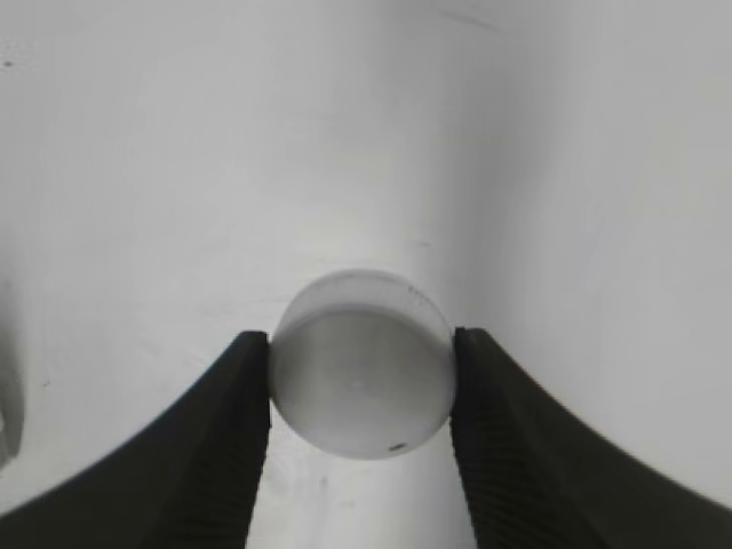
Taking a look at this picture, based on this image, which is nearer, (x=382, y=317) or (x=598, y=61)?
(x=382, y=317)

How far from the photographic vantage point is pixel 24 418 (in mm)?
311

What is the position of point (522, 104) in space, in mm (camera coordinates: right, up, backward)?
(75, 73, -277)

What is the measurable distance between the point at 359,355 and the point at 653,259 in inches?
9.17

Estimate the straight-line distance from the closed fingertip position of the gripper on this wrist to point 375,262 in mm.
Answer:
173

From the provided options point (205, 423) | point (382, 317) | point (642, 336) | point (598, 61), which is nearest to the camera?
point (205, 423)

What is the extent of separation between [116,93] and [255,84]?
7.0 cm

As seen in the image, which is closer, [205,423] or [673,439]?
[205,423]

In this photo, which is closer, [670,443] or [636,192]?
[636,192]

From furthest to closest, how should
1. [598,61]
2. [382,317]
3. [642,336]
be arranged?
[642,336], [598,61], [382,317]

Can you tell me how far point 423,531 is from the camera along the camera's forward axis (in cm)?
31.9

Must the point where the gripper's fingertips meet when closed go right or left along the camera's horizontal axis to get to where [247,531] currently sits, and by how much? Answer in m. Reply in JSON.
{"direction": "left", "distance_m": 0.021}

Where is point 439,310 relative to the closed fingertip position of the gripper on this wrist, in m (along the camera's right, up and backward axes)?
(0.039, -0.005, -0.176)

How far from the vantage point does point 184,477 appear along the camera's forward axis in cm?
6.9

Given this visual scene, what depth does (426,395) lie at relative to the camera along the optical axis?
0.113 metres

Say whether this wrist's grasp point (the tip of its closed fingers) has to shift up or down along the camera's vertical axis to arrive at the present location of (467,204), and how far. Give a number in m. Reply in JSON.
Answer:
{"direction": "up", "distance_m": 0.051}

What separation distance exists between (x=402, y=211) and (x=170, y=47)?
139 millimetres

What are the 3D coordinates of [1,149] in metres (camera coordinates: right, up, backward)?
(-0.186, 0.053, -0.287)

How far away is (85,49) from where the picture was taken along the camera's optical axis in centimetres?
27.7

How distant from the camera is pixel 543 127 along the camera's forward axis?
27.9 centimetres

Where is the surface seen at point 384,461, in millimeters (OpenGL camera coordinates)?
(9, -115, -312)

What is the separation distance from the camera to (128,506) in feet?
0.206

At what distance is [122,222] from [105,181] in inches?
0.88

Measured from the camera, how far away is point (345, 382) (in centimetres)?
11.1

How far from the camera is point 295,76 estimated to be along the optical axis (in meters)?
0.277

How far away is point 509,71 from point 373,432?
0.702 ft

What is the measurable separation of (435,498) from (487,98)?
0.712ft
